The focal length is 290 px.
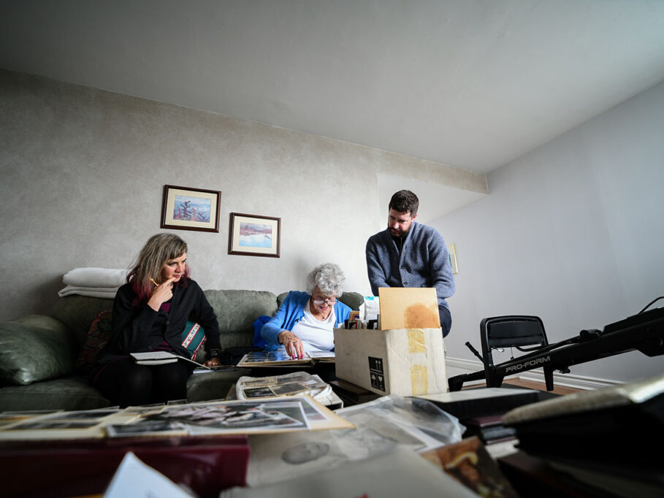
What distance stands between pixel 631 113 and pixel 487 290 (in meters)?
2.08

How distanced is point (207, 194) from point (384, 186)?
1.95 metres

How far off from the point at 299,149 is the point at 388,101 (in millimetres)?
900

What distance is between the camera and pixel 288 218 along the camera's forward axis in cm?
261

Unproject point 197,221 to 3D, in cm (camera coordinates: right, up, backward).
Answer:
(-106, 22, -228)

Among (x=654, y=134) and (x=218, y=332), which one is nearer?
(x=218, y=332)

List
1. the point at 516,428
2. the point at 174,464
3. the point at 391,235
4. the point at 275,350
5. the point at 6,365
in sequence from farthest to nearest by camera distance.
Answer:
1. the point at 391,235
2. the point at 275,350
3. the point at 6,365
4. the point at 516,428
5. the point at 174,464

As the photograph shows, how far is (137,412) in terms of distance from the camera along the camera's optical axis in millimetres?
396

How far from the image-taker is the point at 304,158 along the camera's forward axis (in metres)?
2.82

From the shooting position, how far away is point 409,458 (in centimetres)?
32

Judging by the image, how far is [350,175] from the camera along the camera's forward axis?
118 inches

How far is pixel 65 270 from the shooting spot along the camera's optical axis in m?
1.88

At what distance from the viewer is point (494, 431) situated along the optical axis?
1.38ft

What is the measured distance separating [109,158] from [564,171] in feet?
13.3

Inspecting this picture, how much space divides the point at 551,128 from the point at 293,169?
2.55m

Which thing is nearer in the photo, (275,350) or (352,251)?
(275,350)

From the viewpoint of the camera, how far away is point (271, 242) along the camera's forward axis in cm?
248

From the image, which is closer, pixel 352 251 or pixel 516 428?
pixel 516 428

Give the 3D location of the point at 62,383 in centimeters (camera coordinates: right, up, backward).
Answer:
(-105, -53, -111)

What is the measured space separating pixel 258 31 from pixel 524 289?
3424 millimetres

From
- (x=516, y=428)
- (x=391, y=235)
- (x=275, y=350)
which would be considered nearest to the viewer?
(x=516, y=428)

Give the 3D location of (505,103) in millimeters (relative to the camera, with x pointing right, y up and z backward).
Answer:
(1476, 1249, -2577)

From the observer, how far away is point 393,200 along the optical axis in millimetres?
1849
